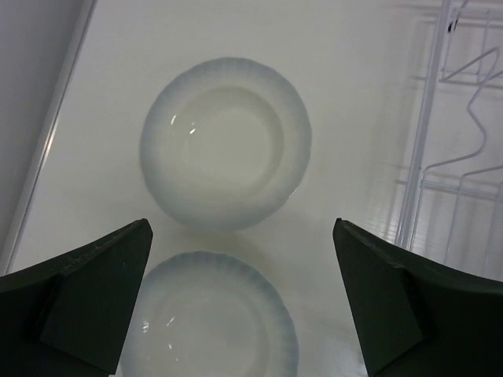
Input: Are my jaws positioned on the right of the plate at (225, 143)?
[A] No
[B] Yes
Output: [B] Yes
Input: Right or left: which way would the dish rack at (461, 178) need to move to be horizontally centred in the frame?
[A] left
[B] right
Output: [A] left
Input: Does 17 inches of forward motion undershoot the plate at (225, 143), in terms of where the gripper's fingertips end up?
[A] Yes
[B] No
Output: [B] No
